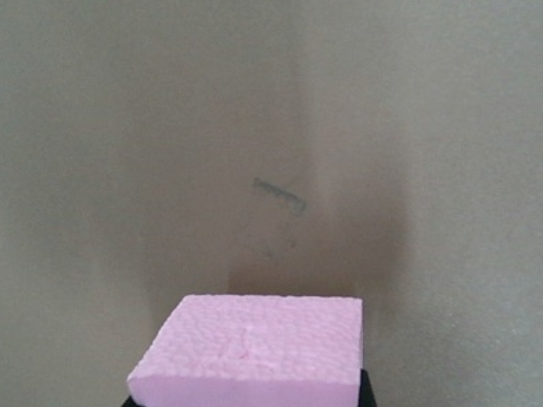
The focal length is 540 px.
<question>Between the point at (212, 231) and the point at (256, 342), which is at greater depth?</question>
<answer>Probably the point at (212, 231).</answer>
<question>what depth is the point at (110, 197) at</question>
<answer>Looks like 19.5 centimeters.</answer>
<question>How far does the camera sit from the point at (54, 226)?</question>
<answer>20.0 centimeters or so.</answer>
<question>In this picture, how far from the camera is the point at (360, 238)?</question>
<answer>About 18.2 centimeters.</answer>
<question>How far into the scene is the point at (535, 44), counting from the camera?</question>
<answer>The depth is 16.7 centimeters.</answer>
<question>is the point at (477, 71) further away than 7 centimeters from cam</question>
<answer>Yep.</answer>
<question>How far is the point at (360, 238) from the point at (212, 231)?</question>
<answer>Around 5.2 centimeters.</answer>
